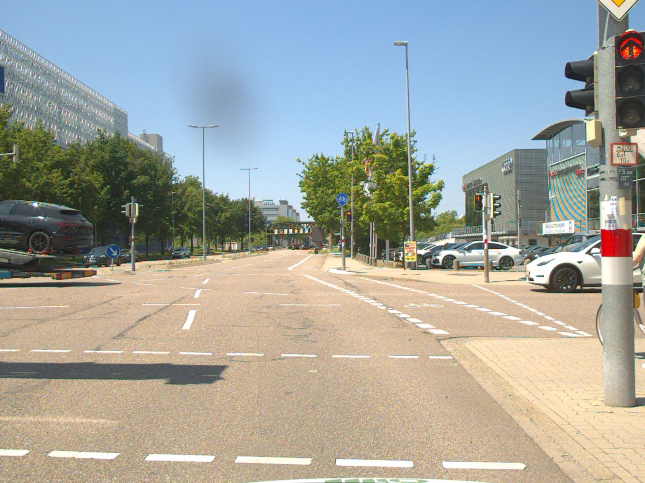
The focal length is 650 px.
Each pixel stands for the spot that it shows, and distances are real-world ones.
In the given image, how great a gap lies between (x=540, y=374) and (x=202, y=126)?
153 ft

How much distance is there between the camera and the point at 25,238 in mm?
21315

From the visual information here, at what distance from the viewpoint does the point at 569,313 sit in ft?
42.8

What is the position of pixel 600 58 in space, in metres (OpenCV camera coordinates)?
(2.67, -1.67, 6.17)

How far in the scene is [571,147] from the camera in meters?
56.9

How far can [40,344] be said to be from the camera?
9.22 m

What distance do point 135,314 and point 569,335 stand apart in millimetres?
8215

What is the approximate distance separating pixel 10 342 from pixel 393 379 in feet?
18.9

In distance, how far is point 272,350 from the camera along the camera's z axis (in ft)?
29.2

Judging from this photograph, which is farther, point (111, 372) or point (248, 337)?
point (248, 337)

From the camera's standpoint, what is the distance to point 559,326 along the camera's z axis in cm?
1112

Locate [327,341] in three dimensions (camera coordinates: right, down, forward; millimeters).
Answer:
(80, 1397, 9537)

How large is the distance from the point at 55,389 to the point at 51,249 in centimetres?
1593

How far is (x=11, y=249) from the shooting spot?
21447 mm

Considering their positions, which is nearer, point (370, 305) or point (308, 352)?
point (308, 352)

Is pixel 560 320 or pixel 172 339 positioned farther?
pixel 560 320

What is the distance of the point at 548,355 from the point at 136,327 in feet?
22.1

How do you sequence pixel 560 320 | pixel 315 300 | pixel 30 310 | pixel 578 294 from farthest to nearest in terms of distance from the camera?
pixel 578 294, pixel 315 300, pixel 30 310, pixel 560 320

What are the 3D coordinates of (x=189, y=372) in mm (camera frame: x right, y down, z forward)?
(-1495, 1403, 7373)

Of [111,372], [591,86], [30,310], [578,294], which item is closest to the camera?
[591,86]

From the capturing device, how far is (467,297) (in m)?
16.4

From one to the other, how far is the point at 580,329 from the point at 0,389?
28.3 ft

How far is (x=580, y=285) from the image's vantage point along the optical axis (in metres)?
17.9
